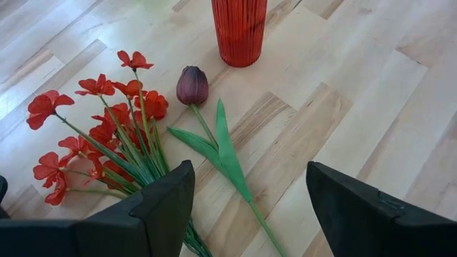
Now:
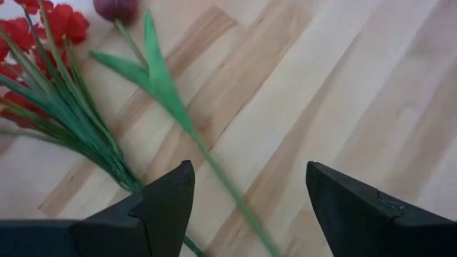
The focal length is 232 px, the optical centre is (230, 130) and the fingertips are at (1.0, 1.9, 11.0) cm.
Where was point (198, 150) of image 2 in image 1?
[255, 218]
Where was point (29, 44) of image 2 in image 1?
[127, 123]
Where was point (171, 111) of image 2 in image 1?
[233, 182]
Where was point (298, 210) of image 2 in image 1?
out of view
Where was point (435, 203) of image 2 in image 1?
out of view
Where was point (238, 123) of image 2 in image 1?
[290, 196]
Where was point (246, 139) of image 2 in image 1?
[298, 211]
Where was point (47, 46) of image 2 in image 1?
[141, 125]
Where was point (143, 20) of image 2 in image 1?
[215, 107]
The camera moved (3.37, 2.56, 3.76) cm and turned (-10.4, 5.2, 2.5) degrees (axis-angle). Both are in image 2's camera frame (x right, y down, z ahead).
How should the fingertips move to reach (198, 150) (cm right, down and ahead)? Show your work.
Same point in image 1: (255, 218)
Lens distortion: small
With the camera's turn undone = (255, 218) rotated by (10.4, -5.2, -2.5) degrees = (236, 171)
Parallax in x = 236 − 198 = 38 px
Pixels from centre = 236 − 230 = 6 px
Depth = (focal length × move right − pixels from centre × move ahead) ÷ parallax = (232 × 3.37 − 6 × 3.76) ÷ 38 = (781.84 − 22.56) ÷ 38 = 759.28 ÷ 38 = 20.0 cm
Right of the camera = (x − centre x) × depth ÷ focal length = (198 − 230) × 20.0 ÷ 232 = -2.8 cm
Down from the camera = (y − centre y) × depth ÷ focal length = (150 − 130) × 20.0 ÷ 232 = 1.7 cm
Offset = (right, down, depth) − fingertips = (-2.8, 1.7, 20.0) − (1.0, 1.9, 11.0) = (-3.8, -0.2, 9.0) cm
If I closed now, would that point be between the fingertips? no
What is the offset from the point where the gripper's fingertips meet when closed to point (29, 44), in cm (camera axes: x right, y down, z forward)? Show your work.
Same point in image 1: (127, 123)
Lens distortion: small
With the camera's turn undone = (127, 123) rotated by (10.4, -5.2, -2.5) degrees = (97, 84)
Parallax in x = 97 − 29 = 68 px
Pixels from centre = 97 − 230 = -133 px
Depth = (focal length × move right − pixels from centre × move ahead) ÷ parallax = (232 × 3.37 − (-133) × 3.76) ÷ 68 = (781.84 − (-500.08)) ÷ 68 = 1281.92 ÷ 68 = 18.9 cm
Right of the camera ≈ -16.6 cm
Down from the camera ≈ -7.1 cm
Offset = (right, down, depth) − fingertips = (-16.6, -7.1, 18.9) − (1.0, 1.9, 11.0) = (-17.6, -9.0, 7.9) cm
If I closed now, would that point be between the fingertips? no
